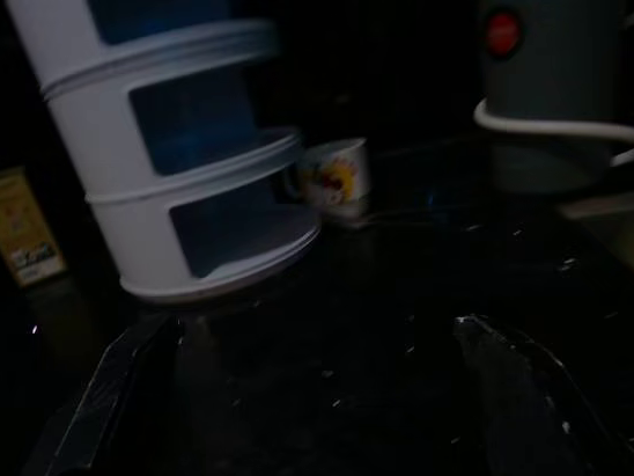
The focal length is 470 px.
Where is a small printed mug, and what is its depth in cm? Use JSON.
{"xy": [334, 176], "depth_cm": 52.9}
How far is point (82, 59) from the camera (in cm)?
37.1
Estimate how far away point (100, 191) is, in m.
0.440
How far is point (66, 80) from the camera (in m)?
0.388
